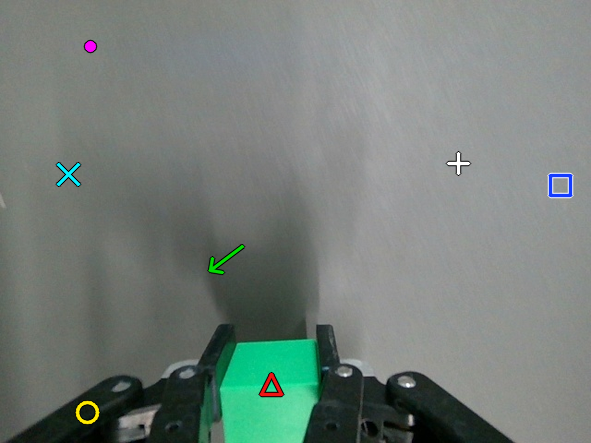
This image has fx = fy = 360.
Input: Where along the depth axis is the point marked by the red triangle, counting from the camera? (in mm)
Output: About 125 millimetres.
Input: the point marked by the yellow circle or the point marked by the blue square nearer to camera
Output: The point marked by the yellow circle.
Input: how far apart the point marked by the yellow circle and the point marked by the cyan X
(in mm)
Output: About 113 millimetres.
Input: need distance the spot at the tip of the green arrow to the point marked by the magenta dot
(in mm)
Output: About 114 millimetres.
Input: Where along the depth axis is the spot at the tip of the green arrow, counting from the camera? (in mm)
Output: About 172 millimetres.
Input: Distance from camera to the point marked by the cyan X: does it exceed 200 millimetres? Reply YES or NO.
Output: NO.
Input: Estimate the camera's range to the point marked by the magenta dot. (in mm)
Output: About 159 millimetres.
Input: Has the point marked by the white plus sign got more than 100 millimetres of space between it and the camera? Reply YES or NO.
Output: YES.
